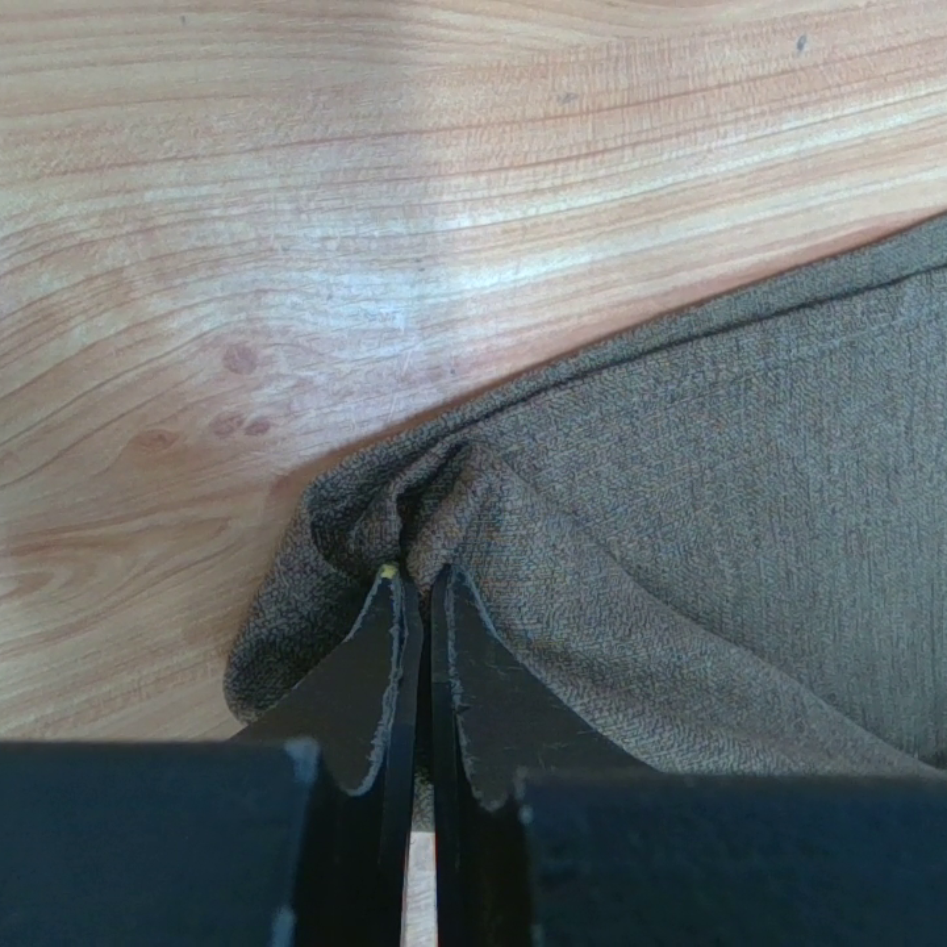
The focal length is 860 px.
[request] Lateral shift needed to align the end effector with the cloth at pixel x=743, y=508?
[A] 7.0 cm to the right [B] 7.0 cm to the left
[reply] A
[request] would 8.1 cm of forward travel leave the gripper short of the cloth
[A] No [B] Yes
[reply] A
